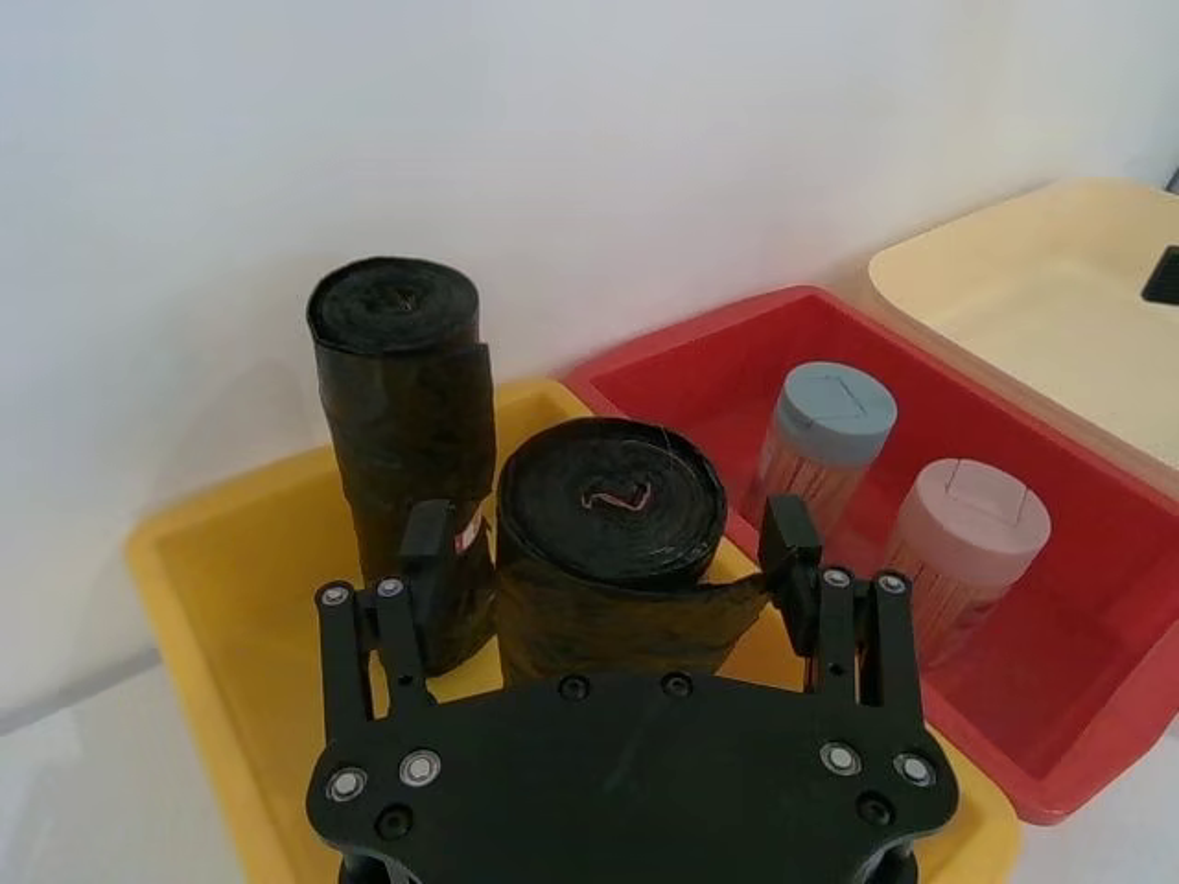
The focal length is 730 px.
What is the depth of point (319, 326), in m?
0.180
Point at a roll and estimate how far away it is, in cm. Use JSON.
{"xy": [608, 501], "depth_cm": 14.6}
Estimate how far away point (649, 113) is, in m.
0.285
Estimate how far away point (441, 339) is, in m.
0.182
